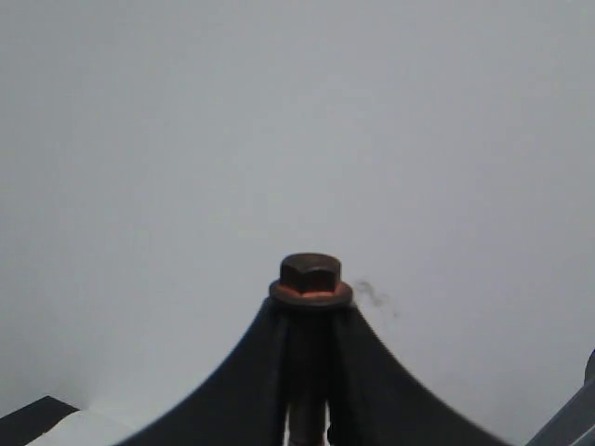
The depth at the spot at column 480, row 302 is 585 mm.
The camera is separated from the spot at column 213, row 220 by 666 mm.
Seen from the camera, the spot at column 24, row 363 lies at a depth of 784 mm.
From the viewpoint of this photo, the spot at column 561, row 360 is 569 mm away.
The depth at the spot at column 393, row 269 is 609 mm.
